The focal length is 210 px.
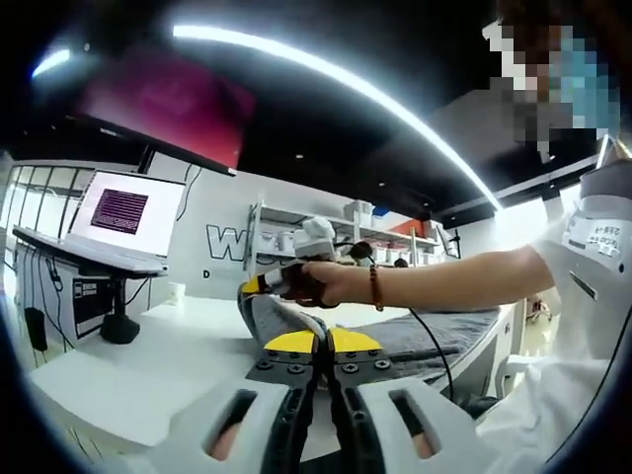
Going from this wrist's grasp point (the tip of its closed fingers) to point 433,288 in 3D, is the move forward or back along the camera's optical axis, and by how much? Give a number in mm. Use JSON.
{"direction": "forward", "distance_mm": 118}

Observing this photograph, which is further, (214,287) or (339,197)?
(339,197)

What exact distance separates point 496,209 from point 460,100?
11.934 feet

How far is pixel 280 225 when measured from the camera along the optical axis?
3138mm

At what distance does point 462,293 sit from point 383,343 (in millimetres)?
186

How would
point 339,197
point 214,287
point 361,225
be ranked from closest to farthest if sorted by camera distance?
point 214,287 → point 361,225 → point 339,197

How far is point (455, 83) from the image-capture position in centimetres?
154.7

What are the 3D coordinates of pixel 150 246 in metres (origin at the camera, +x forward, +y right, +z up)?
(0.370, -0.394, -0.023)

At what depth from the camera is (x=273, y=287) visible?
1.075 ft

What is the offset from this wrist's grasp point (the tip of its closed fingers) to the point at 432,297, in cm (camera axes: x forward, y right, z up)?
(11.8, 15.4, -3.2)

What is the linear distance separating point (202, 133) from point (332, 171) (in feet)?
10.04

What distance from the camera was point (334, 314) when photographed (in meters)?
0.77

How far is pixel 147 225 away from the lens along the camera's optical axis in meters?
0.38

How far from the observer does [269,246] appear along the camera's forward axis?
8.493 feet

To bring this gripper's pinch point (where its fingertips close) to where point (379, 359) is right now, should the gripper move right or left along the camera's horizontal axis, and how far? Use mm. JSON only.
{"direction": "right", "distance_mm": 27}

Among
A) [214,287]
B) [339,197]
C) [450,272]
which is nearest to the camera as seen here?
[450,272]

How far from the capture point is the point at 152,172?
2.05 m

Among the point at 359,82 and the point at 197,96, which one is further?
the point at 359,82

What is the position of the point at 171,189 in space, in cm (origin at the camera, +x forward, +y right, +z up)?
(45.1, -40.0, 12.8)

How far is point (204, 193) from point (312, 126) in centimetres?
178.6

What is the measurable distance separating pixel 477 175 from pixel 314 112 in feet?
10.01

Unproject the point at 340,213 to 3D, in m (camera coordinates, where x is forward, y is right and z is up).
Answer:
(3.844, 0.388, 0.419)

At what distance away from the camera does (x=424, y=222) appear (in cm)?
466.2

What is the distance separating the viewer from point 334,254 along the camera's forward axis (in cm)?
35.5

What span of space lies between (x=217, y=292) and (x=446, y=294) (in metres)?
2.83

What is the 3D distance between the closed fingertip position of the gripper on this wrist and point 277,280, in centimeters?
21.0

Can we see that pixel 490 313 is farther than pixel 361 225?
No
